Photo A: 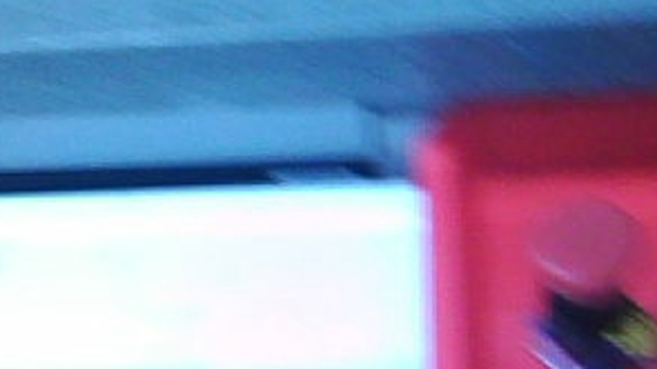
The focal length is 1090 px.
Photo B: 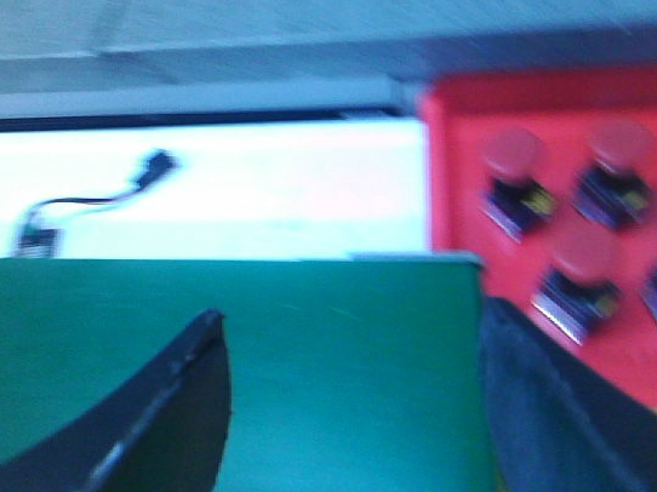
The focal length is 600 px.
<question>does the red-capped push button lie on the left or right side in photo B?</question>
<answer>Right</answer>
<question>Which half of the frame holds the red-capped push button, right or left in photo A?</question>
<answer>Right</answer>
